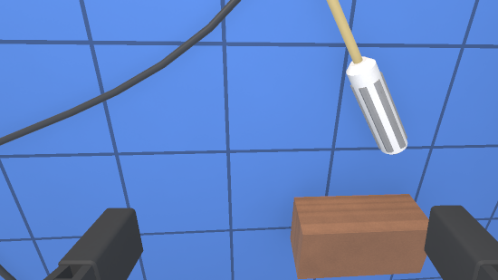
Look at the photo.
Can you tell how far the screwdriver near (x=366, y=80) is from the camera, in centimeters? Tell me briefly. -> Maybe 12.4 cm.
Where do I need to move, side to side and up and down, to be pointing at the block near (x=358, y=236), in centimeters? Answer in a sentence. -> Shift 4.2 cm right and 4.8 cm down.
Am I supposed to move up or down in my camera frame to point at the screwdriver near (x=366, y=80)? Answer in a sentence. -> Shift up, then it points at the screwdriver near (x=366, y=80).
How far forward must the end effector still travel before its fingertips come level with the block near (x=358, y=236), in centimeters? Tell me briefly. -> 5.3 cm more.
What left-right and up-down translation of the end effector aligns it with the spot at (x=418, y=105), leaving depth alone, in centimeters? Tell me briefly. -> 7.4 cm right and 1.5 cm up, roughly.
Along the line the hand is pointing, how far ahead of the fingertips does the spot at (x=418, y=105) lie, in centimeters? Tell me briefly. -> 7.6 cm along the approach axis.
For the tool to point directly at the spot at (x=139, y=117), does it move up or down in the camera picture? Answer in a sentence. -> Head up to aim at the spot at (x=139, y=117).
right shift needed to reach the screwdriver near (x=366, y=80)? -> yep
